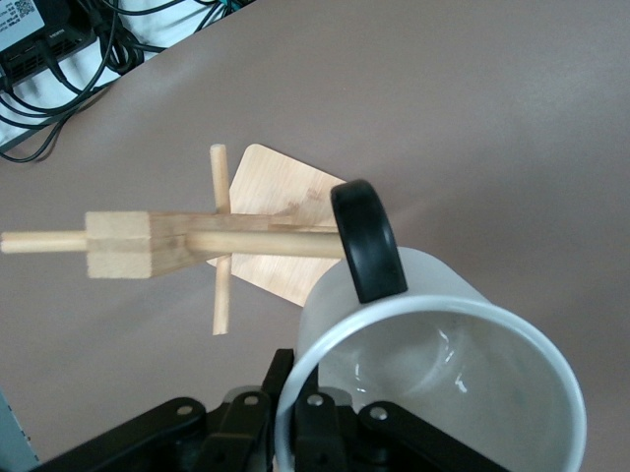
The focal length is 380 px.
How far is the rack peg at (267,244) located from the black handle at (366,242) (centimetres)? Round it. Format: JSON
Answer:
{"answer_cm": 5}
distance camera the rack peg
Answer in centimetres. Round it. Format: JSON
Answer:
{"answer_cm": 16}
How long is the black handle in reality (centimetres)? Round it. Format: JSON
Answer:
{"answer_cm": 4}
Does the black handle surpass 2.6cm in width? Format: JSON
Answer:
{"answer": false}
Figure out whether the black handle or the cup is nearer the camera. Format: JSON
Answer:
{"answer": "black handle"}
